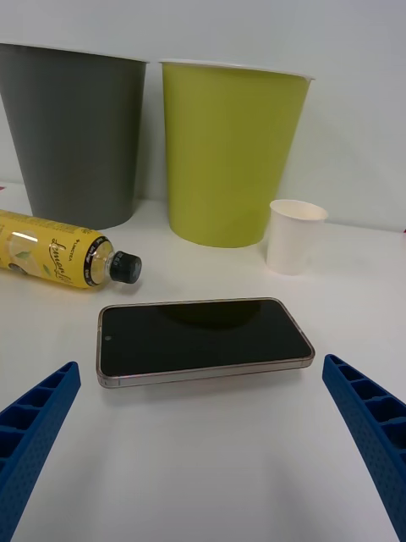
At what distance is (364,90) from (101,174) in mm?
425

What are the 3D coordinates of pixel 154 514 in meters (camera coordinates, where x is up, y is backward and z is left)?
(-0.136, -0.183, 0.026)

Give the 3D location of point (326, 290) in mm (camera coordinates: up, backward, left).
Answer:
(-24, -410, -154)

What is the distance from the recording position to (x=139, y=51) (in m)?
0.516

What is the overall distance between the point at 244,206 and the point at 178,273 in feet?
0.446

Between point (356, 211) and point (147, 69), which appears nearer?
point (147, 69)

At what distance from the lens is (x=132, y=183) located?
0.528 m

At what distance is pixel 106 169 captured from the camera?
459 millimetres

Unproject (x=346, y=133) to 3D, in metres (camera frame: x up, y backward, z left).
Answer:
(0.230, -0.547, -0.240)

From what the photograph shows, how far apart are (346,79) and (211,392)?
51.2 centimetres

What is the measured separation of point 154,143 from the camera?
1.921 ft

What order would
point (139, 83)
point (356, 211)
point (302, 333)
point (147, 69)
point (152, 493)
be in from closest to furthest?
point (152, 493) < point (302, 333) < point (139, 83) < point (147, 69) < point (356, 211)

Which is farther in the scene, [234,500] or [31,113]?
[31,113]

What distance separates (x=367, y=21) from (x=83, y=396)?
0.599 m

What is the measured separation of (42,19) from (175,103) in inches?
11.65

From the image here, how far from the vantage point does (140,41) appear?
1.667ft

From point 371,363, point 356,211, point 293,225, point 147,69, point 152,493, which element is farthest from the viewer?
point 356,211

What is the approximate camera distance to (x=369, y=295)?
410 millimetres

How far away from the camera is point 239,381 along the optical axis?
0.272 m

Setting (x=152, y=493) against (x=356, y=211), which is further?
(x=356, y=211)

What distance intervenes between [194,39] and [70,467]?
56.5 centimetres

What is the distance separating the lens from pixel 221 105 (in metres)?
0.377

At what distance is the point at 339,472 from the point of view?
21.4 centimetres
